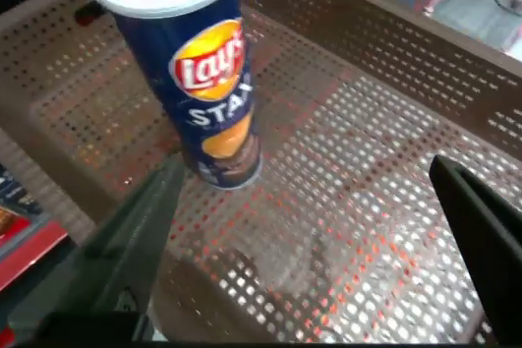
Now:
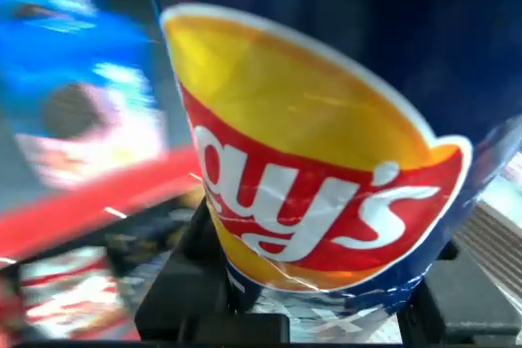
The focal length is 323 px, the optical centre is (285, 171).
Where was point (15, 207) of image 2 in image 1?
out of view
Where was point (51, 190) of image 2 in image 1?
out of view
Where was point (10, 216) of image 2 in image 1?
out of view
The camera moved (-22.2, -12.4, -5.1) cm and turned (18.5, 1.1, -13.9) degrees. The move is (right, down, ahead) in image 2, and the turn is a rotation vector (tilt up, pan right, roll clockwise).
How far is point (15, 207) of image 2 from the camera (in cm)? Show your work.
Match in image 1: out of view, so can't triangulate
Depth by eye ≈ 27.5 cm
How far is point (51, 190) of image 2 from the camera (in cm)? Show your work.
Match in image 1: out of view, so can't triangulate
Depth by eye ≈ 28.9 cm
